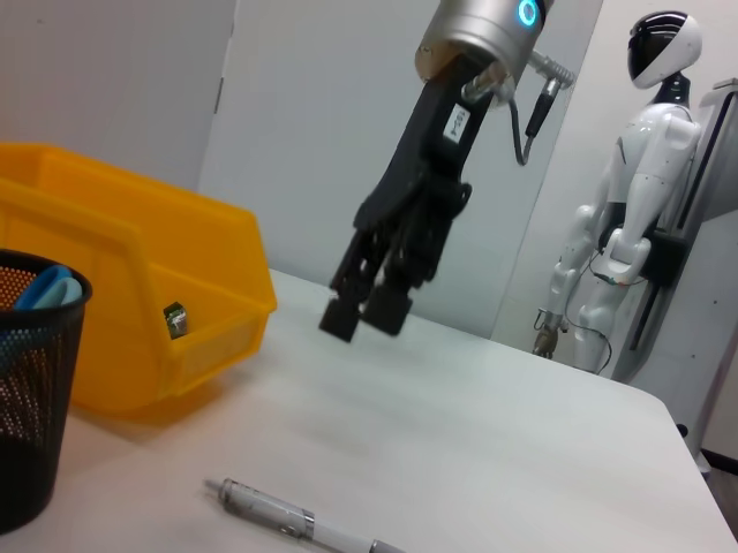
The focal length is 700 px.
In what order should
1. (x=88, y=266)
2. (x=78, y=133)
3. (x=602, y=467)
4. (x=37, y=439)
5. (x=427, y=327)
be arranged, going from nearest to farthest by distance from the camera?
(x=37, y=439) < (x=88, y=266) < (x=602, y=467) < (x=78, y=133) < (x=427, y=327)

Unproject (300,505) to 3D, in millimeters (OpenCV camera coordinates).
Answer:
(-33, 124, 386)

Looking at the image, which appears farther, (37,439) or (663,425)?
(663,425)

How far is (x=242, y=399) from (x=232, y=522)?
143 mm

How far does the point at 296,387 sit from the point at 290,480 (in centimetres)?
13.4

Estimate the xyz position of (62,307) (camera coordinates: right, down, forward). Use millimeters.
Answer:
(-121, 11, 287)

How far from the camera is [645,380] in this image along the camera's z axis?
2.028 m

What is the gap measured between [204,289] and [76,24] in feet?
0.829

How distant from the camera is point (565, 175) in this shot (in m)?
2.490

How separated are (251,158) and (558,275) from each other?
5.701ft

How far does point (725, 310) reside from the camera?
192.0 cm

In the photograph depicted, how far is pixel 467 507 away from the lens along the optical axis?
0.431 meters

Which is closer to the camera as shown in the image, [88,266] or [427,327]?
[88,266]

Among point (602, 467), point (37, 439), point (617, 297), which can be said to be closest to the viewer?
point (37, 439)

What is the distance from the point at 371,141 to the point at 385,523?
51.8 centimetres

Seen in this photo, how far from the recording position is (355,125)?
2.681 feet

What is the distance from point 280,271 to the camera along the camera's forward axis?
34.25 inches

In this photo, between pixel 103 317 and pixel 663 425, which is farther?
pixel 663 425

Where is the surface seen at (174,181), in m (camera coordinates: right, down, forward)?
(-0.216, -0.113, 0.816)

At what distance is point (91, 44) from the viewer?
0.604 m

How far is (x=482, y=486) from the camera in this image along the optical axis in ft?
1.519

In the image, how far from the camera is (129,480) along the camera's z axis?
0.366m

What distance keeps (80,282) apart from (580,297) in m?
2.172
